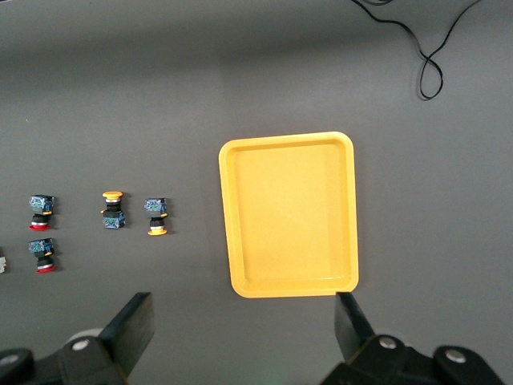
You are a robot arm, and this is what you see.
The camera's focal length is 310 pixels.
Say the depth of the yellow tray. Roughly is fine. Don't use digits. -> Sixty-five centimetres.
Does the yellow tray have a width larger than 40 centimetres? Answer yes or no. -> No.
